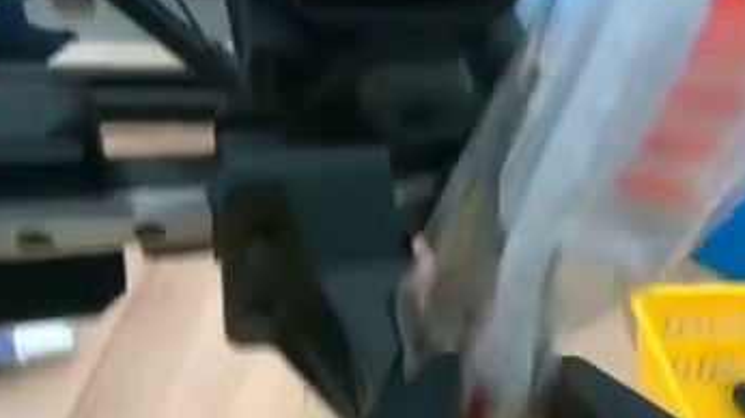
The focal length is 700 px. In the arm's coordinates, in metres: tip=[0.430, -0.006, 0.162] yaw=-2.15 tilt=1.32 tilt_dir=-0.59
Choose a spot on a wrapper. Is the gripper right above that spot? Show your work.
Wrapper: pixel (634, 149)
Going straight down, the gripper lands at: (520, 379)
Error right in the image ~ 0.010 m
Error up in the image ~ -0.004 m
Image right, in the arm's axes = (cos(yaw), sin(yaw)) = (cos(-2.15), sin(-2.15)) = (-0.547, -0.837)
Image up, in the arm's axes = (-sin(yaw), cos(yaw)) = (0.837, -0.547)
Move = error right * image right + error up * image up = 0.010 * (-0.547, -0.837) + (-0.004) * (0.837, -0.547) = (-0.009, -0.006) m
Target = tip + move = (0.430, -0.006) + (-0.009, -0.006) = (0.421, -0.012) m
Length of the move = sqrt((-0.009)**2 + (-0.006)**2) = 0.011 m
Lined up (within 0.02 m)? 0.011 < 0.02, so yes
